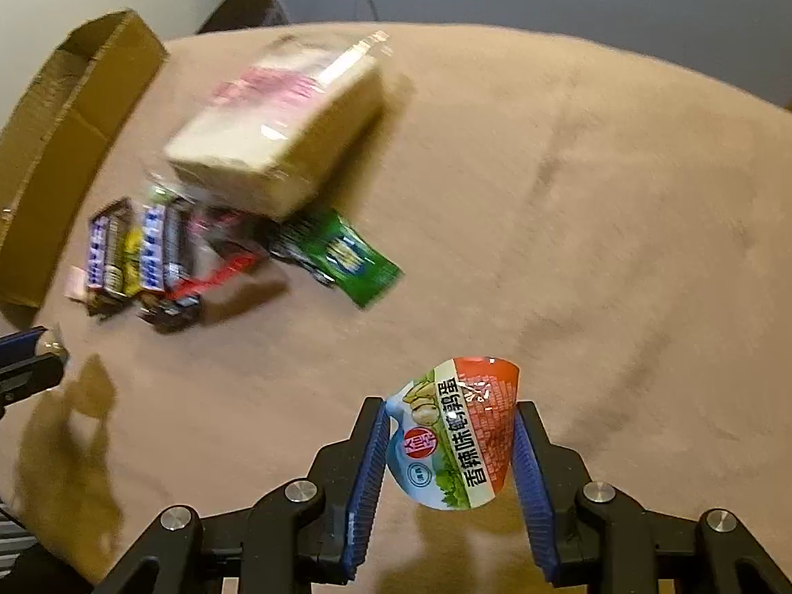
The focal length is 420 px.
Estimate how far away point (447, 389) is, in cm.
10.9
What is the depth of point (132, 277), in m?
0.206
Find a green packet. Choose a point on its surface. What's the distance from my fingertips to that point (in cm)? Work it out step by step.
Where the fingertips would meet: pixel (447, 426), depth: about 12.9 cm
Green packet: pixel (343, 253), depth: about 18.9 cm
Forward = object depth - fingertip depth = 18.9 - 12.9 = 6.0 cm
Right of the fingertips: about -4.7 cm
Down from the fingertips: about -6.2 cm
Straight-line distance = sqrt(forward^2 + right^2 + down^2) = sqrt(6.0^2 + (-4.7)^2 + (-6.2)^2) = 9.8 cm
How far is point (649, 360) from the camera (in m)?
0.172
